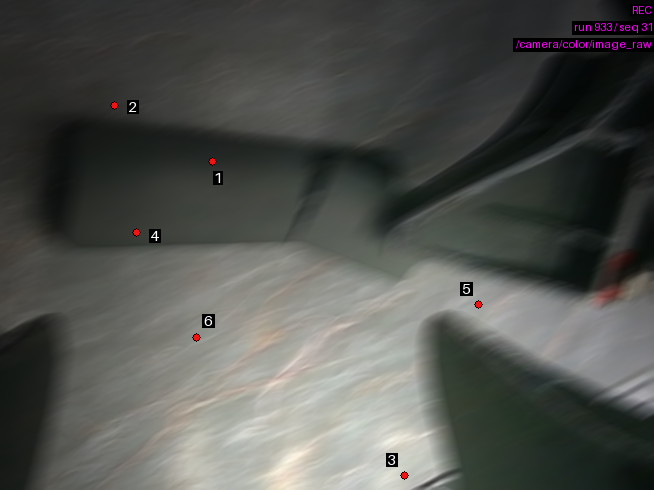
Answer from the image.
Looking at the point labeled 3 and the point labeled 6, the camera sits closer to the point labeled 6.
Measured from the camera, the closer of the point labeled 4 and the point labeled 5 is the point labeled 4.
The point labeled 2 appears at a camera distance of 189 millimetres.
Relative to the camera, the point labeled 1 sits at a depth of 205 millimetres.
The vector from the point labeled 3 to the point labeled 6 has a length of 209 millimetres.
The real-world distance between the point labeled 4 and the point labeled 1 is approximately 34 millimetres.
